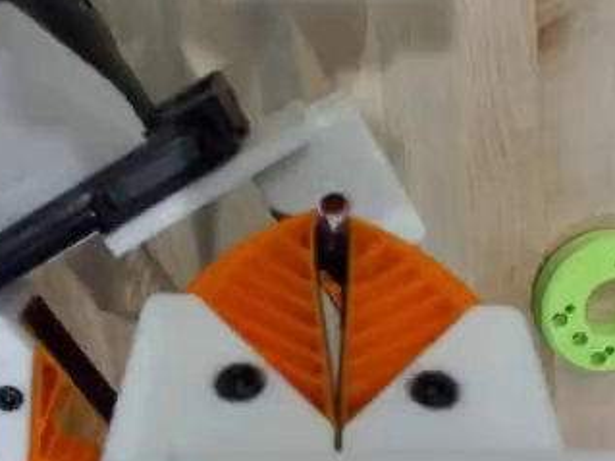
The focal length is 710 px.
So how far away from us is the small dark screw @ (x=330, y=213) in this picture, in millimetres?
It's roughly 169 mm from the lens.
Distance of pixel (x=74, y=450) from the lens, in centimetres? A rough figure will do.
The depth is 27 cm.
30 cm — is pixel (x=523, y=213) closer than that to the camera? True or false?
false
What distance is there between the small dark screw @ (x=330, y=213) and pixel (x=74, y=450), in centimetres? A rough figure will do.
About 16 cm apart.
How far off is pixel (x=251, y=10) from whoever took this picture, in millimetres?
Somewhere near 379 mm.
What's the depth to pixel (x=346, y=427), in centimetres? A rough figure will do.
About 12 cm from the camera.
